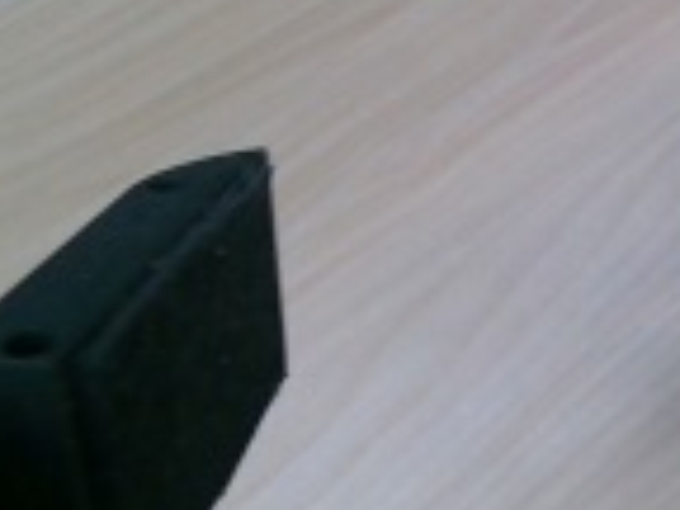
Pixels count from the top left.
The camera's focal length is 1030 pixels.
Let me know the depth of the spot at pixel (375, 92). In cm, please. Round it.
39 cm
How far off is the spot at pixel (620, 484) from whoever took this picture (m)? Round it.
0.30 m
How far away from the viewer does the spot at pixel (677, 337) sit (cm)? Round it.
31 cm
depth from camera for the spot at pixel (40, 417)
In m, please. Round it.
0.07 m
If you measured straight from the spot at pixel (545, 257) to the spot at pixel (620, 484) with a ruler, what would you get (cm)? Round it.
8 cm
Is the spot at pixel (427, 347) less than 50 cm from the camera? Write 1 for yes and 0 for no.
1
